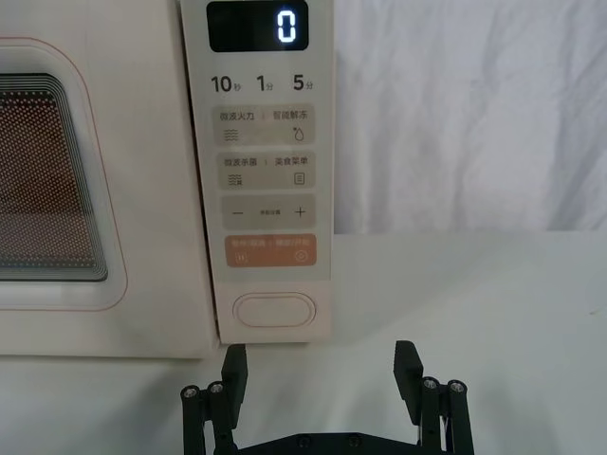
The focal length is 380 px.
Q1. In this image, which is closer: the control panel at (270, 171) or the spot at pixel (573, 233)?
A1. The control panel at (270, 171)

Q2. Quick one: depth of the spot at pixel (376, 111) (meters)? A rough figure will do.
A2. 0.51 m

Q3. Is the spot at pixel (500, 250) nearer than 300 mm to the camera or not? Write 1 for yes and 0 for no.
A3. 0

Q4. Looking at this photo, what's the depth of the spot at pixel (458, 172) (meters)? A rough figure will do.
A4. 0.54 m

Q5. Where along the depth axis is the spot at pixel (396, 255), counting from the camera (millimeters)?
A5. 425 mm

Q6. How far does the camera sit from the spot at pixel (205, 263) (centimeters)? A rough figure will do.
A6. 25 cm

